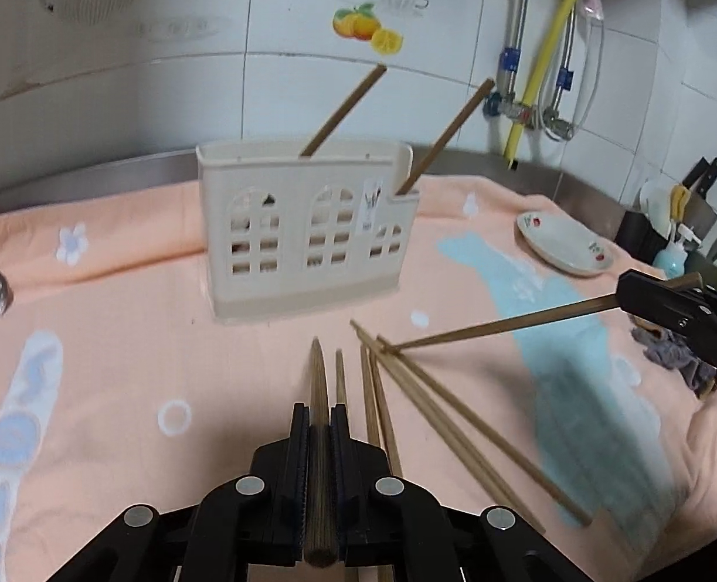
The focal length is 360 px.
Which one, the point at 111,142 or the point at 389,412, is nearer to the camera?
the point at 389,412

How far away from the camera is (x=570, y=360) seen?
33.4cm

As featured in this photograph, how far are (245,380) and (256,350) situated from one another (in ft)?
0.105

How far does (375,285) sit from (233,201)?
0.168 m

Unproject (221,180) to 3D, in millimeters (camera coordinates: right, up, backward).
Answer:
(-91, 77, -226)

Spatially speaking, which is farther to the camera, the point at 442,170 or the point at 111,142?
the point at 442,170

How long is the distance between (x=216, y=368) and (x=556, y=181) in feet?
2.403

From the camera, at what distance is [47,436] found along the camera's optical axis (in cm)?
16.8

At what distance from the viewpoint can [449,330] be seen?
0.340 metres

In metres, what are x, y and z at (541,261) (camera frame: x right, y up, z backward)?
(0.287, 0.051, -0.515)

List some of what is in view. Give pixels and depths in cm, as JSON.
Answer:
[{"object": "small white saucer", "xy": [566, 244], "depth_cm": 56.4}, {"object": "loose chopsticks", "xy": [434, 414], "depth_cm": 25.1}]

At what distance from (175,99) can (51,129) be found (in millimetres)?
147

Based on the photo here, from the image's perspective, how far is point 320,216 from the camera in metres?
0.276

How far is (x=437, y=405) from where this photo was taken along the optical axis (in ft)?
0.849

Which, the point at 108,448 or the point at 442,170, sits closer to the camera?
the point at 108,448

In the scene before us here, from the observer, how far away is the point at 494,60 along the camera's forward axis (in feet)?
1.512

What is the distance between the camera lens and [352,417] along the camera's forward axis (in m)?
0.242

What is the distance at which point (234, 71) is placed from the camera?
12.99 inches
